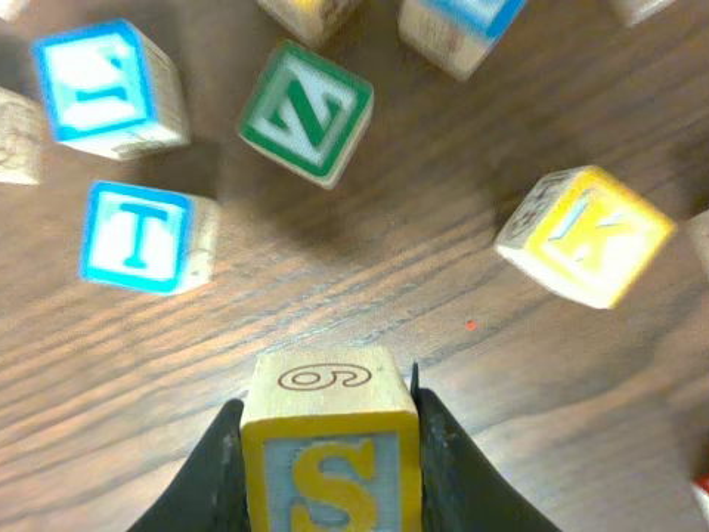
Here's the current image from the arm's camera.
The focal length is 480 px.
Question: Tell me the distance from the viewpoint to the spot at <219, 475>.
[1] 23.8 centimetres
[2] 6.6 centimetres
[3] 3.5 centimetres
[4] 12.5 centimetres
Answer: [2]

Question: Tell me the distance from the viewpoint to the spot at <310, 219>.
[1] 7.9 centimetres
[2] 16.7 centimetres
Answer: [2]

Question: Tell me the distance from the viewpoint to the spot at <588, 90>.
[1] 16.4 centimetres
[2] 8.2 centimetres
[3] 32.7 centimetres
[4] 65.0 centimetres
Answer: [1]

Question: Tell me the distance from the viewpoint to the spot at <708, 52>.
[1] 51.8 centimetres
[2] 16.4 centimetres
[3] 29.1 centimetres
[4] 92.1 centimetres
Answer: [2]

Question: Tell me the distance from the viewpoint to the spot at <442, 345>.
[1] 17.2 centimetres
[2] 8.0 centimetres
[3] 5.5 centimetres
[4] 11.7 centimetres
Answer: [1]

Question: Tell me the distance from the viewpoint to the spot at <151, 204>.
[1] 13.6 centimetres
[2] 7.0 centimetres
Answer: [1]

